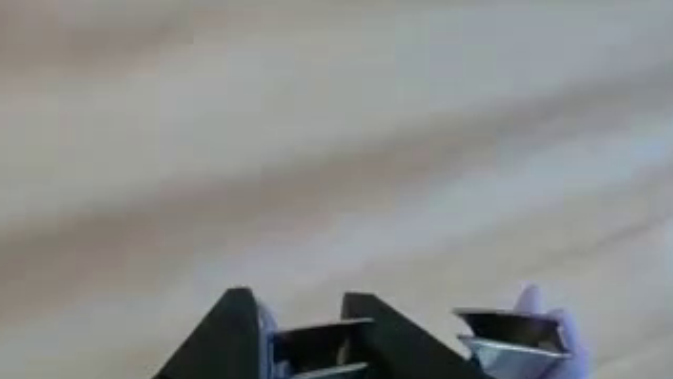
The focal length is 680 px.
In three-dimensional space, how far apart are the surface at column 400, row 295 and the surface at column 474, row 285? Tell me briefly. The distance is about 3.4cm.
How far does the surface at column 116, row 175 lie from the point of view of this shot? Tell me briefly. Somewhere near 16.3cm.
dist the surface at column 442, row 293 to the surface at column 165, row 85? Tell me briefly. 12.8cm
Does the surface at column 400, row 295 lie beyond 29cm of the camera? No.
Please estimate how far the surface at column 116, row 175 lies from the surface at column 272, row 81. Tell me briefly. 4.8cm
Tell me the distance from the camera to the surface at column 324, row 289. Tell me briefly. Looks like 21.3cm.
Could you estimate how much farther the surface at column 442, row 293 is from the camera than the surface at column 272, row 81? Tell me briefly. 6.3cm farther.
